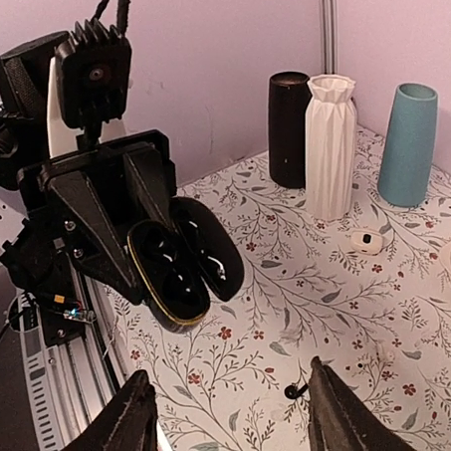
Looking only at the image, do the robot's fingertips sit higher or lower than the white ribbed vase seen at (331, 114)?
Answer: The robot's fingertips are lower in the image.
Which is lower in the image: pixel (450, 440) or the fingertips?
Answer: Pixel (450, 440) is lower in the image.
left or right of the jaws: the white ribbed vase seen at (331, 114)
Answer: That's right.
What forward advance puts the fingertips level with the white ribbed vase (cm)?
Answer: 40.2cm forward.
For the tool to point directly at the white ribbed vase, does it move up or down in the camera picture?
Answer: Camera frame says up.
